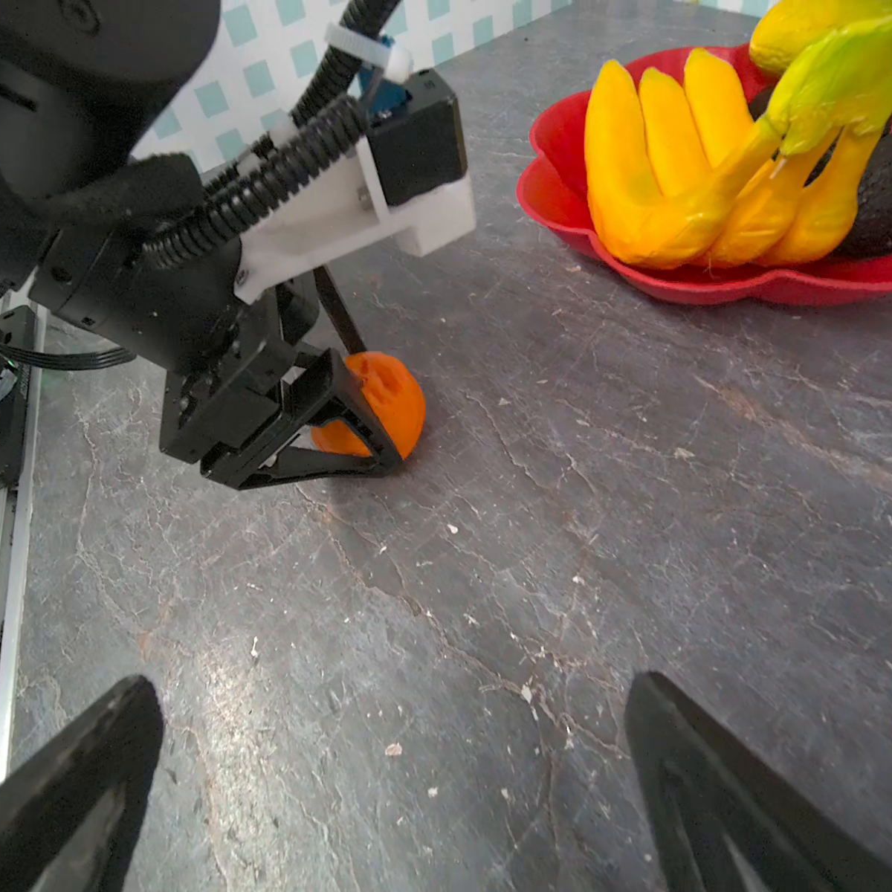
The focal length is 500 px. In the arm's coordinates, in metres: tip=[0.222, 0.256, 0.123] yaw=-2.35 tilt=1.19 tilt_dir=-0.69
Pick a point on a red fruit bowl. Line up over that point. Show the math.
Red fruit bowl: pixel (696, 291)
Where the gripper would land: (453, 792)
Gap right in the picture ≈ 0.132 m
Gap up in the picture ≈ 0.167 m
Picture right, in the arm's axes = (cos(yaw), sin(yaw)) = (cos(-2.35), sin(-2.35)) = (-0.703, -0.711)
Picture up, in the arm's axes = (-sin(yaw), cos(yaw)) = (0.711, -0.703)
Move = gap right × picture right + gap up × picture up = 0.132 × (-0.703, -0.711) + 0.167 × (0.711, -0.703) = (0.026, -0.211) m
Target = tip + move = (0.222, 0.256) + (0.026, -0.211) = (0.248, 0.045) m
Distance to move = √(0.026² + (-0.211)²) = 0.213 m
Lined up to begin with (within 0.02 m)? 0.213 ≥ 0.02, so no
